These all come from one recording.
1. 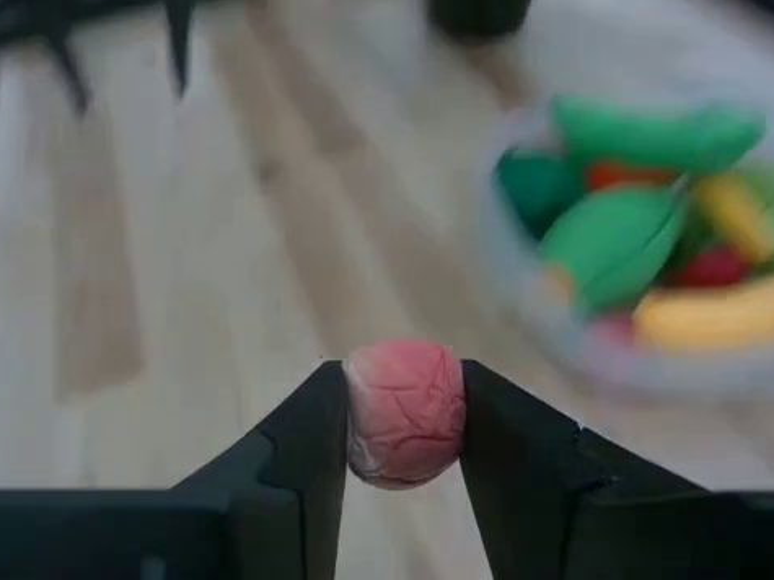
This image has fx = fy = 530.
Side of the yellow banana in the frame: right.
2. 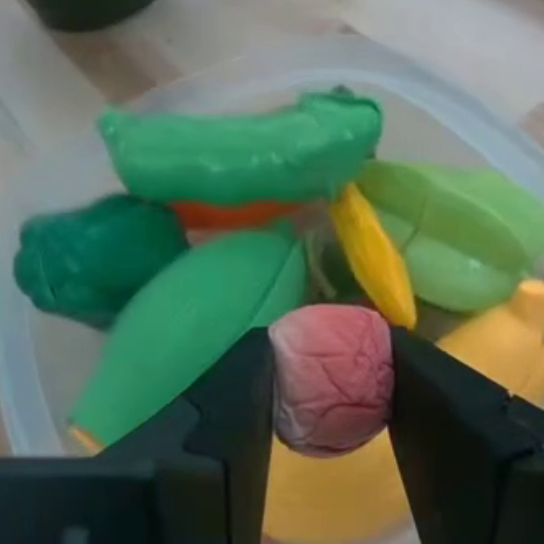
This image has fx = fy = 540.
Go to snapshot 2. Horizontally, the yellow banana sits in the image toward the right.
